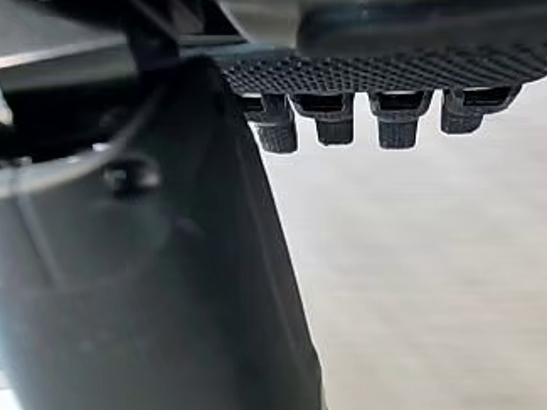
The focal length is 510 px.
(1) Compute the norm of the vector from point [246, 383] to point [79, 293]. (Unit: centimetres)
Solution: 2.2 centimetres
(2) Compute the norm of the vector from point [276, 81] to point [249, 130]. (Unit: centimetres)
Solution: 1.8 centimetres
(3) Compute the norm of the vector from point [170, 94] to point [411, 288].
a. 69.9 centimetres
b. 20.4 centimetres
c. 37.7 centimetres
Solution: a
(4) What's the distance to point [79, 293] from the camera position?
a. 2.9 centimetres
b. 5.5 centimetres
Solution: b
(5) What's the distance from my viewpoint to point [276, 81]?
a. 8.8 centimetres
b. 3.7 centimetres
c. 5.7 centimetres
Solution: a
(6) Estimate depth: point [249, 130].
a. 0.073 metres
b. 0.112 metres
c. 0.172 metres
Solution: a
